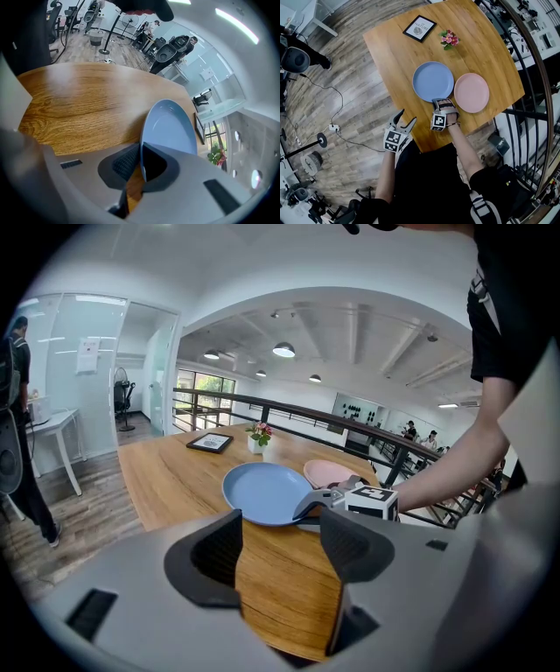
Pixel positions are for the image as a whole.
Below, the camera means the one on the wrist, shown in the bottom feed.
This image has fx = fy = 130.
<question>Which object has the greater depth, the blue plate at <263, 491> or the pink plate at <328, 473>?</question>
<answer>the pink plate</answer>
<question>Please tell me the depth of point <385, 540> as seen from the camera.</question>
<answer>1.5 inches</answer>
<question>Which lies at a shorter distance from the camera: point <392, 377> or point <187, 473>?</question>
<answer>point <187, 473></answer>
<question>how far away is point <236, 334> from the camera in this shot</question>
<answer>144.5 inches</answer>
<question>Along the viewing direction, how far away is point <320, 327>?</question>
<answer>120.4 inches</answer>
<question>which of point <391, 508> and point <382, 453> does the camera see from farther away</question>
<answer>point <382, 453></answer>
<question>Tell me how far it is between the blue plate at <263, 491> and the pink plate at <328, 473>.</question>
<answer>11.6 inches</answer>
